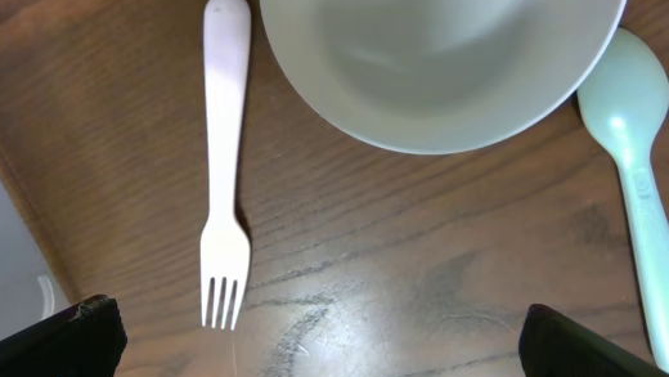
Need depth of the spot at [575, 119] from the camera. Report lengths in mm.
184 millimetres.
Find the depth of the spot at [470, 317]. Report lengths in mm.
205 millimetres.
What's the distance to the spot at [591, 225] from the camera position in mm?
191 millimetres.
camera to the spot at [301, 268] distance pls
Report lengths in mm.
210 millimetres.
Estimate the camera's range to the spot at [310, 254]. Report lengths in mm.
208 millimetres.
